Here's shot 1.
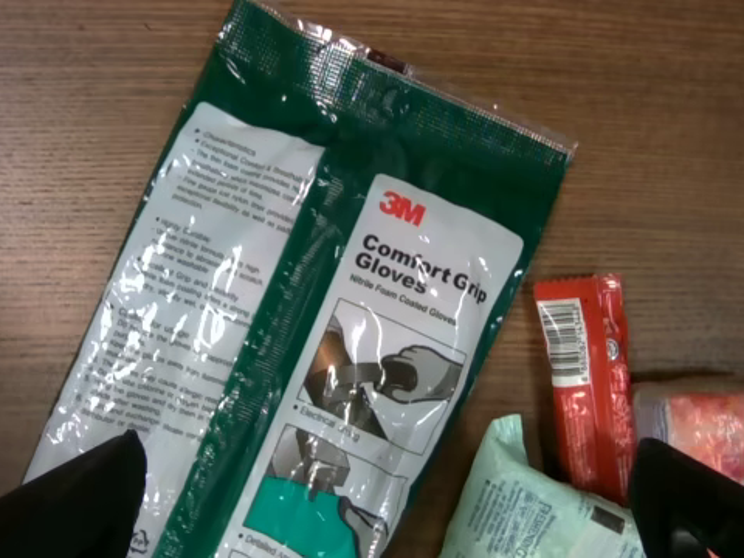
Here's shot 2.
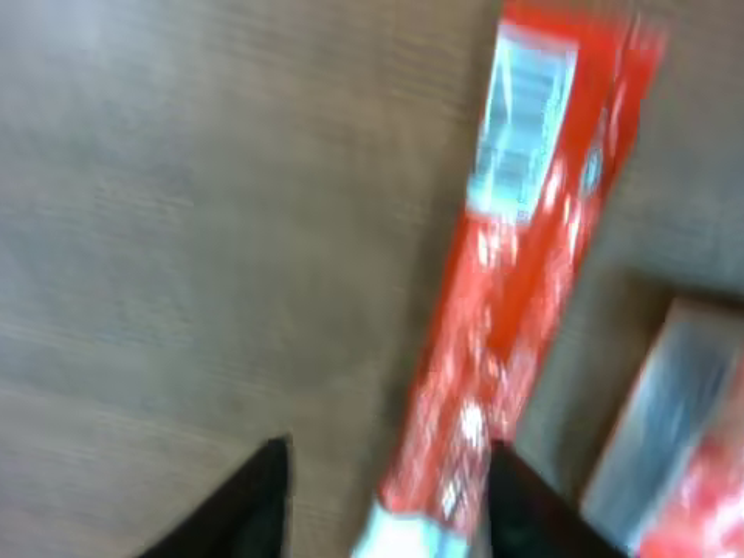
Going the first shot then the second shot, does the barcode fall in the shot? No
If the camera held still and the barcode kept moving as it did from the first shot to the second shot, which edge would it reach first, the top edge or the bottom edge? The top edge
